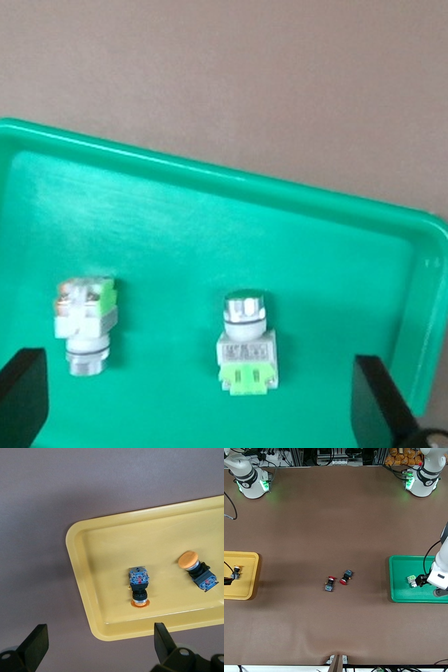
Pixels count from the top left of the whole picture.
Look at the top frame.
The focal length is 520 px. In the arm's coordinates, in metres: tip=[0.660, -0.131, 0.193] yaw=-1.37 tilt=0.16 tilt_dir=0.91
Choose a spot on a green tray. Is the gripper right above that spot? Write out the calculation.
Green tray: at (23, 160)
Where the gripper would land: (247, 285)
Offset right in the image: about -0.162 m
Offset up in the image: about 0.090 m
Image right, in the arm's axes = (cos(yaw), sin(yaw)) = (cos(-1.37), sin(-1.37)) = (0.199, -0.980)
Image up, in the arm's axes = (-sin(yaw), cos(yaw)) = (0.980, 0.199)
Move = offset right * image right + offset up * image up = -0.162 * (0.199, -0.980) + 0.090 * (0.980, 0.199) = (0.056, 0.177) m
Goal = tip + move = (0.660, -0.131) + (0.056, 0.177) = (0.716, 0.046) m
Distance to move = sqrt(0.056^2 + 0.177^2) = 0.186 m
Lined up (within 0.02 m)? 0.186 >= 0.02, so no
